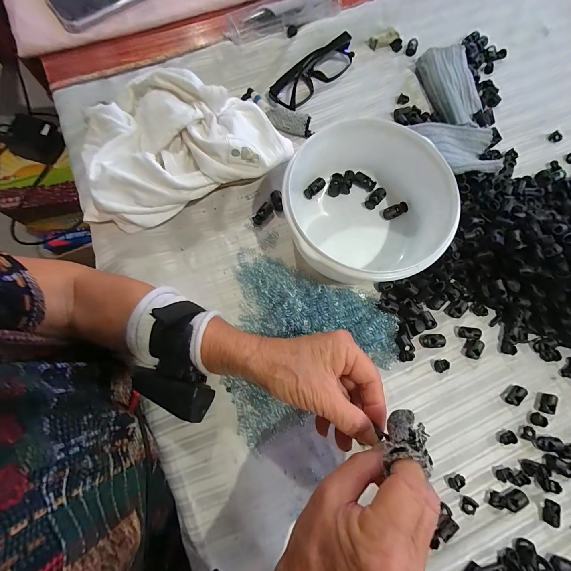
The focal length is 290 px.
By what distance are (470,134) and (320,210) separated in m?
0.196

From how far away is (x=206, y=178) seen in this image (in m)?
0.311

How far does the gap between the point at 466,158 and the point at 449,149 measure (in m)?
0.025

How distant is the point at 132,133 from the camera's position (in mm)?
313

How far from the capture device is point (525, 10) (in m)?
0.440

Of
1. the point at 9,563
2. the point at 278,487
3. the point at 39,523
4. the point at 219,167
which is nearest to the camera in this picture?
the point at 9,563

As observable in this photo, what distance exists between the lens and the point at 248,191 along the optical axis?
1.163 feet

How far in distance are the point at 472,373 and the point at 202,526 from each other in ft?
0.991

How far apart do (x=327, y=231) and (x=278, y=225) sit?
2.28 inches

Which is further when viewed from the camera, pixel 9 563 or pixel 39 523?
pixel 39 523

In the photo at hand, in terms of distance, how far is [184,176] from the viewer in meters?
0.308

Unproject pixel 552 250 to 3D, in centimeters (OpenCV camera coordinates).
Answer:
(26.6, -3.5, 29.2)

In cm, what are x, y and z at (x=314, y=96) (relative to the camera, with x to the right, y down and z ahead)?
(3.9, -25.3, 39.2)

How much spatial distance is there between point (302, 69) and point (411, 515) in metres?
0.465

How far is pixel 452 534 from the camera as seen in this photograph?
26.7 centimetres

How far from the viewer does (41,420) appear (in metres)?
0.217

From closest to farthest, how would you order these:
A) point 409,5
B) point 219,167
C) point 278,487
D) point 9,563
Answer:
1. point 9,563
2. point 278,487
3. point 219,167
4. point 409,5

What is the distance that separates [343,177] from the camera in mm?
349

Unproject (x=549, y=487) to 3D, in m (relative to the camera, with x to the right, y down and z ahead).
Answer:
(0.252, 0.193, 0.280)

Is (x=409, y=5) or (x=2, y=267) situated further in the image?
(x=409, y=5)

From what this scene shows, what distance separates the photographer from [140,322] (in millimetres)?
247

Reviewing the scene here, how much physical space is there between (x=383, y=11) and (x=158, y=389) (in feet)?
1.866

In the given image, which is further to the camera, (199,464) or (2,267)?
(199,464)
